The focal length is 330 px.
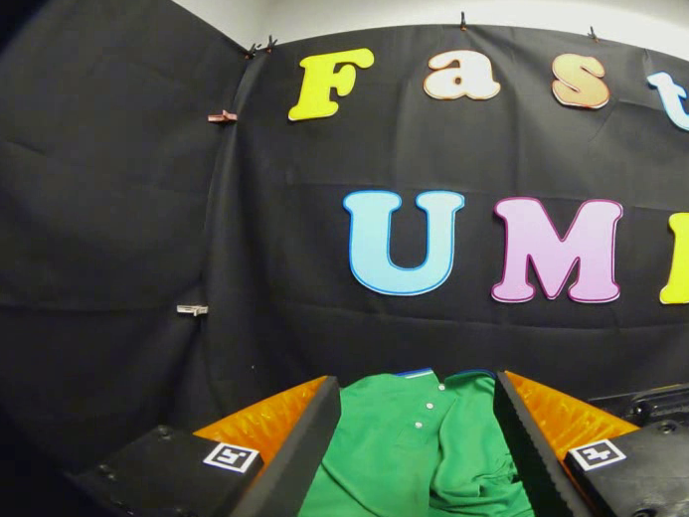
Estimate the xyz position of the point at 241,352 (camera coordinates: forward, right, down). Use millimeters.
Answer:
(1029, -364, 359)

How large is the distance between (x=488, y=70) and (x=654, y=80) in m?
0.637

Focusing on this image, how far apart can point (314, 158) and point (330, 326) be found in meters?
0.577

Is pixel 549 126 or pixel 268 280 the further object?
pixel 268 280

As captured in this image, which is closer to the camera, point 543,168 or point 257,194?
point 543,168

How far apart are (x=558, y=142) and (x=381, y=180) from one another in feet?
1.746

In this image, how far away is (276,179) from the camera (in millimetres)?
992

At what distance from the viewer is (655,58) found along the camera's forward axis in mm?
522

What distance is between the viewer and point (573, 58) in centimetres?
66.6

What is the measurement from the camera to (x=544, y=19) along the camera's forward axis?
690 mm

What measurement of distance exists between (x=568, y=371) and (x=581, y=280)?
304 mm

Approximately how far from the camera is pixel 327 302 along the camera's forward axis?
949 mm

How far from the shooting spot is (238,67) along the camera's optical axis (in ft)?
3.245

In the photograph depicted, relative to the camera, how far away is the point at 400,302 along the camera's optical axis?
2.888 feet

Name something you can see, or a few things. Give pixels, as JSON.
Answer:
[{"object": "green shirt", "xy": [418, 478]}]

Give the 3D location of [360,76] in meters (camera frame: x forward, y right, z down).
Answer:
(0.910, 0.017, -0.676)

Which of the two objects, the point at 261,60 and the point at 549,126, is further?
the point at 261,60

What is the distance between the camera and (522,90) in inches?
29.35
